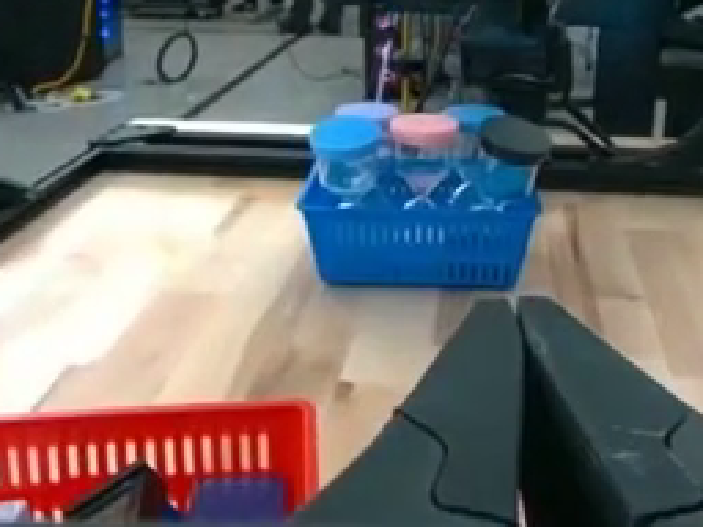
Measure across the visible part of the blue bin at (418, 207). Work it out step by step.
Physical span ≈ 13.5 cm
Opposite edges: (309, 230), (525, 246)
Span in pixels = √((525 − 309)² + (246 − 230)²) = 217 px
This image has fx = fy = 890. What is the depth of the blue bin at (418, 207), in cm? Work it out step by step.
Distance from the camera = focal length × physical span ÷ span in pixels = 890 × 13.5 ÷ 217 = 55.4 cm
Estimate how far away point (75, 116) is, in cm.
396.4
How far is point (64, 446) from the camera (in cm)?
32.8
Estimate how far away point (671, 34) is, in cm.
103.5
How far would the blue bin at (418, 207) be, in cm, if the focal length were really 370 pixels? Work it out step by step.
Distance from the camera = focal length × physical span ÷ span in pixels = 370 × 13.5 ÷ 217 = 23.0 cm
